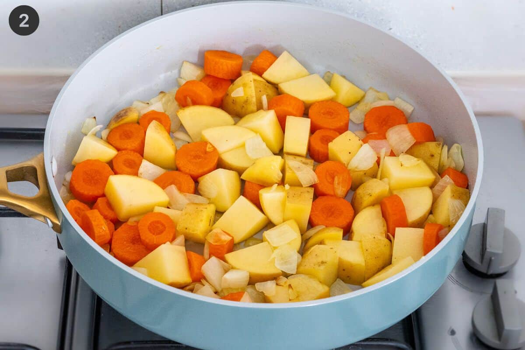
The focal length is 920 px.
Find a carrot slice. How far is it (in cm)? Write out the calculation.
Position in the image: (331, 212)
Edges: (312, 208), (353, 217)
Apparent span = √((353 - 312)² + (217 - 208)²) = 42 px
Physical span ≈ 2.7 cm
Depth = focal length · physical span / apparent span = 920 · 2.7 / 42 = 59.1 cm
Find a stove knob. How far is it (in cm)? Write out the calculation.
Position in the image: (491, 246)
Edges: (485, 277), (499, 208)
Apparent span = √((499 - 485)² + (277 - 208)²) = 70 px
Physical span ≈ 4.4 cm
Depth = focal length · physical span / apparent span = 920 · 4.4 / 70 = 57.8 cm
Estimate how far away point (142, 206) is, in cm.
57.4
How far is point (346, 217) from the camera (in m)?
0.580
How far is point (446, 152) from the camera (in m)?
0.606
